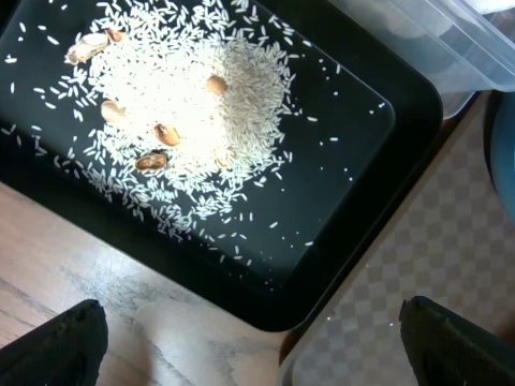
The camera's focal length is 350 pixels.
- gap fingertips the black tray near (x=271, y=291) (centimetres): 17.1
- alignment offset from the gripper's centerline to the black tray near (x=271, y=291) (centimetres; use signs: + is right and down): [1.6, 10.8]
